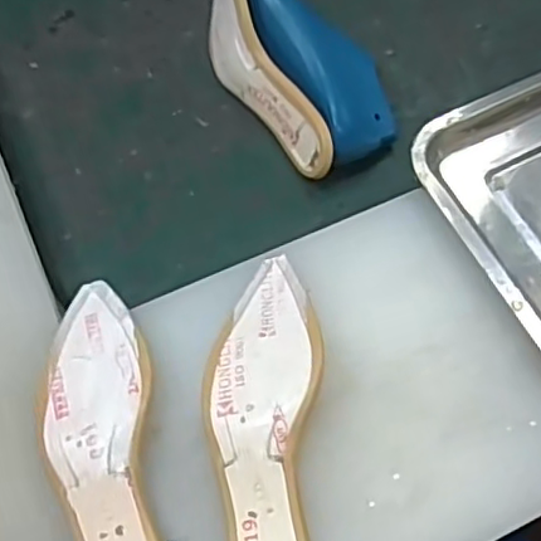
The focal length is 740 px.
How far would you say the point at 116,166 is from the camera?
63.0cm

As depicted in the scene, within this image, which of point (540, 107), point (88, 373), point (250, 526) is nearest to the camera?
point (250, 526)

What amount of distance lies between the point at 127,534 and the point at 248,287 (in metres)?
0.177

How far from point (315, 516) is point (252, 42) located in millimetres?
386

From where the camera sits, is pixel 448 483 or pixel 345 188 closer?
pixel 448 483

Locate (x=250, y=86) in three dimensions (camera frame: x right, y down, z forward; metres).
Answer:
(-0.016, -0.158, 0.637)

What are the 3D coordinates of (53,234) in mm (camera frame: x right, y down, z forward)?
(-173, -29, 601)

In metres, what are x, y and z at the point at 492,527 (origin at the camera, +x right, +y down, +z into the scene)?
(0.138, 0.160, 0.448)

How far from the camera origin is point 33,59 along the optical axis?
27.05 inches

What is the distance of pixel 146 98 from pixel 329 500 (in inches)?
15.47

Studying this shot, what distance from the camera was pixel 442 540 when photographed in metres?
0.445

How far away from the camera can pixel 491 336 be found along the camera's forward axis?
0.492 meters

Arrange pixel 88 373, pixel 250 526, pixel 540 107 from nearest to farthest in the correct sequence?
pixel 250 526
pixel 88 373
pixel 540 107

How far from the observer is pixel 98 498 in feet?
1.463

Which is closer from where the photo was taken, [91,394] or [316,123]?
[91,394]

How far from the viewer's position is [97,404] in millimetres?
468

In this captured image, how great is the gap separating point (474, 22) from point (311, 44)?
0.609 ft

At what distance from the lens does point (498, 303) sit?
1.628 feet

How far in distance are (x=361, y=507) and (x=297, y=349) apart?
106mm

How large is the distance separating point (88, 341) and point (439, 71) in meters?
0.400

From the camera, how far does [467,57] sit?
2.234ft

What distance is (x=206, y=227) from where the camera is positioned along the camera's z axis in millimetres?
600

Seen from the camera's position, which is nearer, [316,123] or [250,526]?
[250,526]
